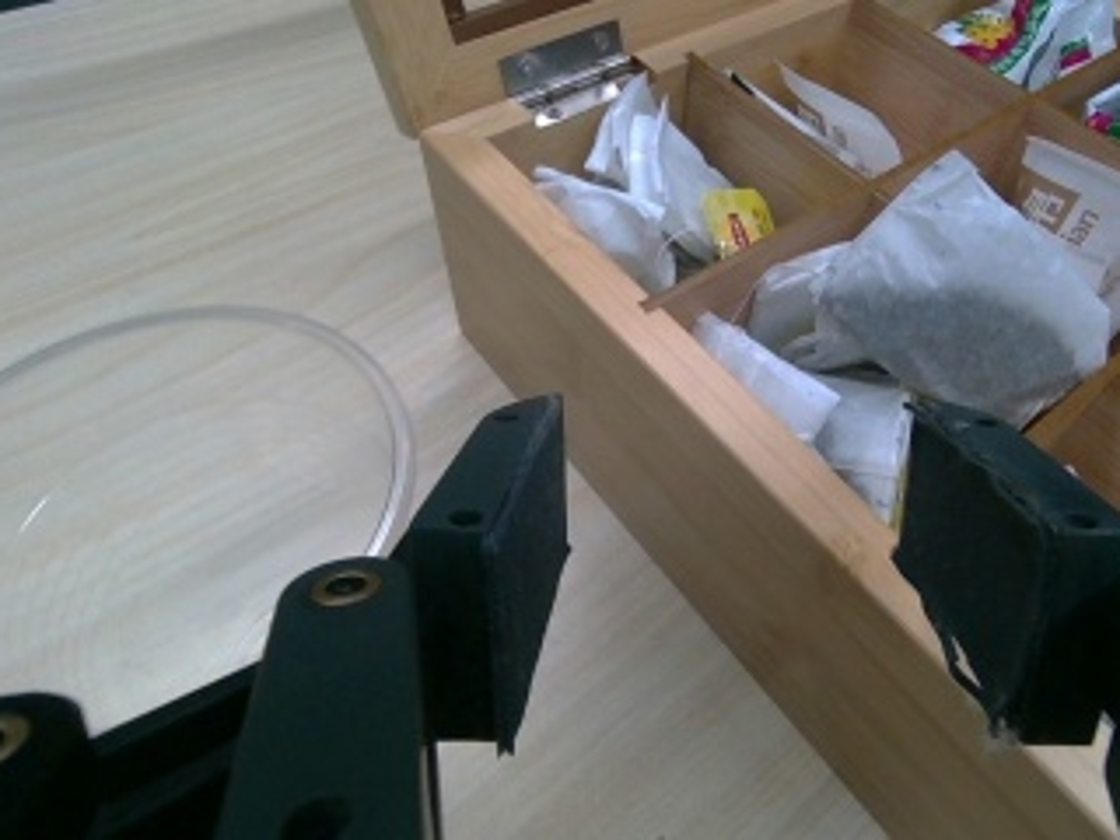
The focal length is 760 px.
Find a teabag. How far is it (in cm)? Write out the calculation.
Pixel: (957, 295)
Opposite edges: (863, 236), (1051, 398)
Size in pixels = √((1051 − 863)² + (398 − 236)²) = 248 px
Real size ≈ 5.3 cm
Distance from the camera = focal length × real size ÷ size in pixels = 760 × 5.3 ÷ 248 = 16.2 cm
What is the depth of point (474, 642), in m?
0.073
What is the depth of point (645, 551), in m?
0.208
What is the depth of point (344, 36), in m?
0.349
